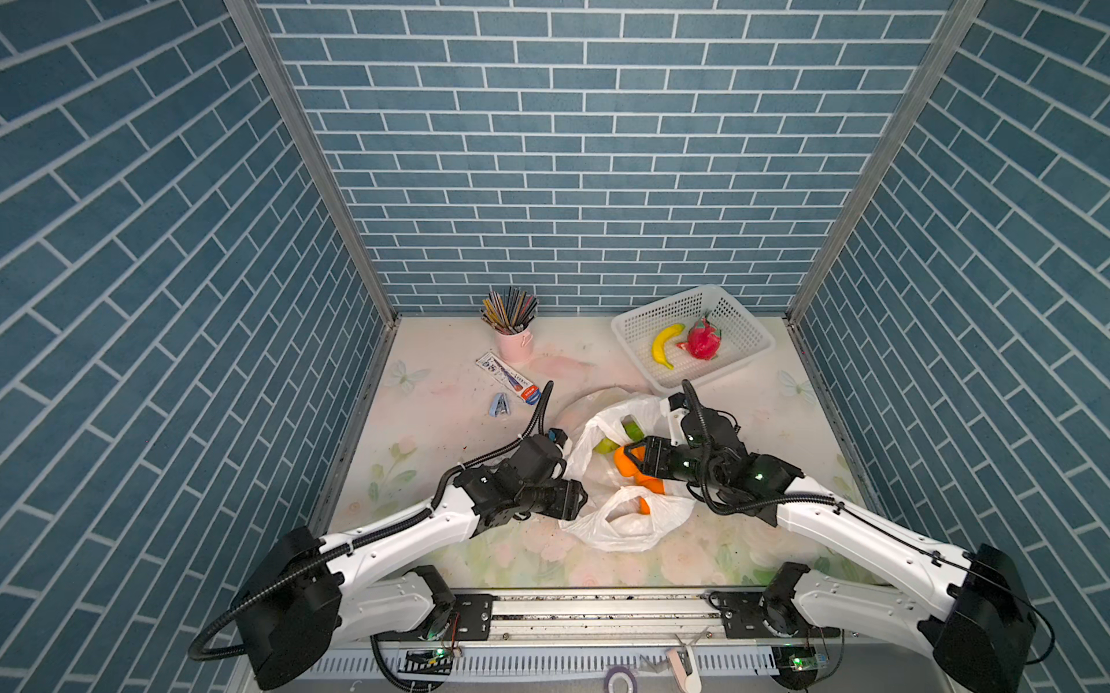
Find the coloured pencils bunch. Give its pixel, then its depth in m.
(511, 310), 1.074 m
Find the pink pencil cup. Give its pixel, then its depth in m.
(515, 349), 1.091 m
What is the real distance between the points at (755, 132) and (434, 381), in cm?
92.9
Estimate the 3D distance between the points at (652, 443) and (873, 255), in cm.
70.0
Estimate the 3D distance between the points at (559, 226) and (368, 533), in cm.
79.1
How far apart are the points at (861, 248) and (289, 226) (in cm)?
124.3
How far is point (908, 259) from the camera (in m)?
0.850
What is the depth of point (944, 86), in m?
0.774
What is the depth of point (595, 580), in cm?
79.6
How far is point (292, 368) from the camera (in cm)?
84.5
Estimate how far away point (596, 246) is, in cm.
108.6
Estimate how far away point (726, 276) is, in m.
1.176
